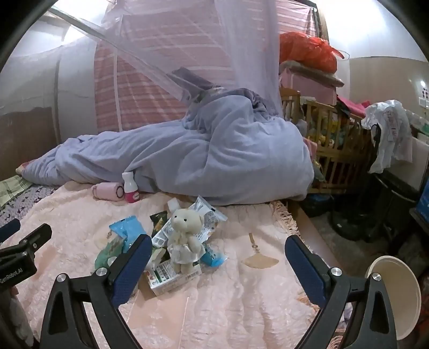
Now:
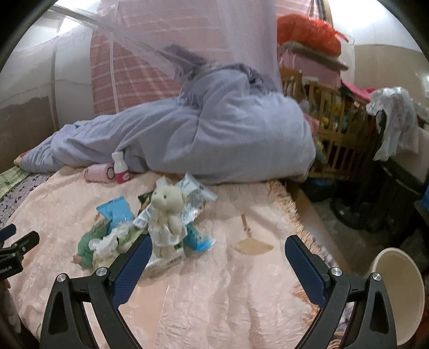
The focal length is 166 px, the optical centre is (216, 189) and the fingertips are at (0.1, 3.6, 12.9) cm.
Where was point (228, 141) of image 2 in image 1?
[237, 167]
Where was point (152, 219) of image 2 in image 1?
[172, 239]
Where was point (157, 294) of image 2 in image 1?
[177, 306]
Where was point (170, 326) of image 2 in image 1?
[194, 333]
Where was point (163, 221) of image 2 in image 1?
[183, 241]
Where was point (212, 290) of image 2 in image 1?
[228, 300]
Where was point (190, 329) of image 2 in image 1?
[212, 334]
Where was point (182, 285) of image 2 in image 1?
[201, 296]
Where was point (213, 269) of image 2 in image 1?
[227, 282]
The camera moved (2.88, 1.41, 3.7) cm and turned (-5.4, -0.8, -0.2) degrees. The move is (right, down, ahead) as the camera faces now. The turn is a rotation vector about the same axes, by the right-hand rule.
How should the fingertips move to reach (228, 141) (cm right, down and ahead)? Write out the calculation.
Match in image 1: (237, 167)
Lens distortion: small
Corrected for the turn = (237, 167) rotated by (5.4, 0.8, 0.2) degrees = (240, 151)
Parallax in x = 240 - 228 = 12 px
Pixels from centre = 240 - 216 = 24 px
Depth = (focal length * move right - pixels from centre * move ahead) / parallax = (166 * 2.88 - 24 * 3.7) / 12 = (478.08 - 88.8) / 12 = 389.28 / 12 = 32.4 cm
Right of the camera: about 2.5 cm
Down from the camera: about -9.6 cm
From the fingertips = (right, down, depth) - fingertips = (2.5, -9.6, 32.4) - (0.1, 3.6, 12.9) = (2.4, -13.2, 19.5) cm
Is that point where the fingertips would close? no
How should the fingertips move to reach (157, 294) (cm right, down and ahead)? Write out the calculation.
Match in image 1: (177, 306)
Lens distortion: too large to triangulate
Depth by eye: about 20.4 cm
Right of the camera: about -9.0 cm
Down from the camera: about 16.1 cm
From the fingertips = (right, down, depth) - fingertips = (-9.0, 16.1, 20.4) - (0.1, 3.6, 12.9) = (-9.1, 12.5, 7.5) cm
Is that point where the fingertips would close? no
